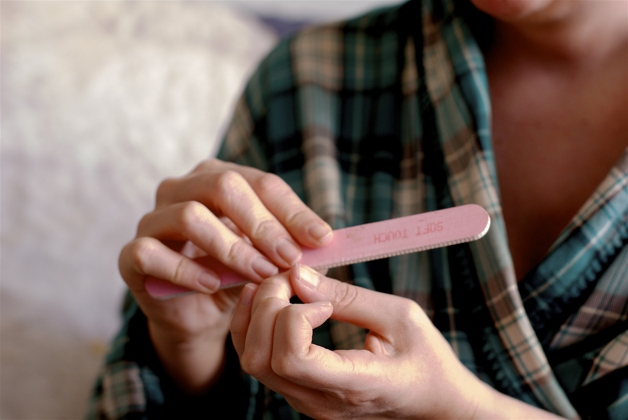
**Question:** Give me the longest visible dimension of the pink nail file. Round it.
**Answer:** 16 cm

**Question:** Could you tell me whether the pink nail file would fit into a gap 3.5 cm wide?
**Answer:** yes

